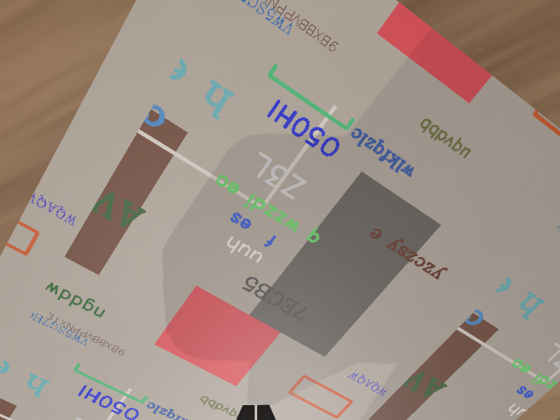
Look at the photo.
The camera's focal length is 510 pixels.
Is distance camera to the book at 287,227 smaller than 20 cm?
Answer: yes
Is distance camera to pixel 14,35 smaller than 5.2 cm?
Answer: no
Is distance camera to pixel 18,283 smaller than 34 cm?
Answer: yes
